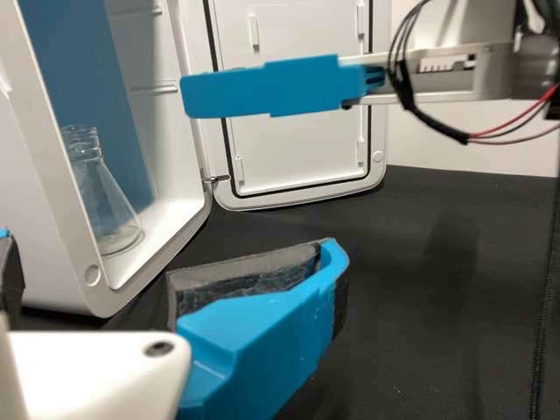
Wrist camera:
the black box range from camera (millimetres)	No black box visible
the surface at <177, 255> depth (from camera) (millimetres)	481
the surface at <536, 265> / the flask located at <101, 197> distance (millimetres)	459
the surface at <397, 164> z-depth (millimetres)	695
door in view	Yes
